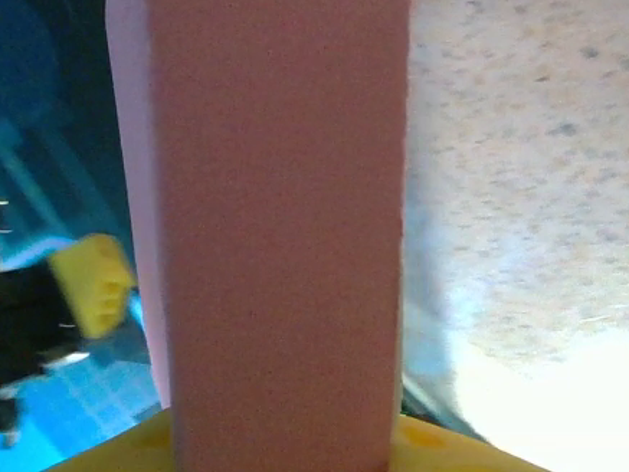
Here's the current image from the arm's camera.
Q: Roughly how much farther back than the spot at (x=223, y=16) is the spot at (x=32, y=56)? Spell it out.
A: Five hundred seventy-four millimetres.
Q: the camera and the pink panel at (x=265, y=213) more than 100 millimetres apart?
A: Nope.
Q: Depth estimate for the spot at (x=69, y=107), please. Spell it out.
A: Six hundred fifty-one millimetres.
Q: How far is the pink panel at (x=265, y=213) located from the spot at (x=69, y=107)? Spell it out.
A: Six hundred seventy-nine millimetres.
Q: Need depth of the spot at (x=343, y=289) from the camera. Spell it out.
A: Fifty-nine millimetres.
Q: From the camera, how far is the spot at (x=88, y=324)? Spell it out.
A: Three hundred thirteen millimetres.
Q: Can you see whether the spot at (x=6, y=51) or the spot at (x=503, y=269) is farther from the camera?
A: The spot at (x=6, y=51).
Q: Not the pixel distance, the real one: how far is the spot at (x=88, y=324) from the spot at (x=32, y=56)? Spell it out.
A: Four hundred forty-seven millimetres.
